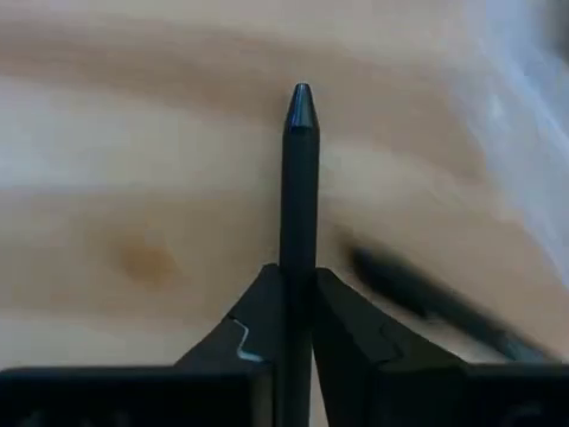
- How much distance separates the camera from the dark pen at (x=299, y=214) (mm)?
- 103 millimetres
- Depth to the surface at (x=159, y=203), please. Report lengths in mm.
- 113 millimetres
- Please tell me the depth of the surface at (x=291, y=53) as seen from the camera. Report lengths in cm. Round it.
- 11 centimetres
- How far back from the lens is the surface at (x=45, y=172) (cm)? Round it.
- 11 centimetres
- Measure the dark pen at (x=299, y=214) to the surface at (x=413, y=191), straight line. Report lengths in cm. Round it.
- 4 centimetres
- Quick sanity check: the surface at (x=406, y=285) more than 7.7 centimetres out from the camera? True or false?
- true
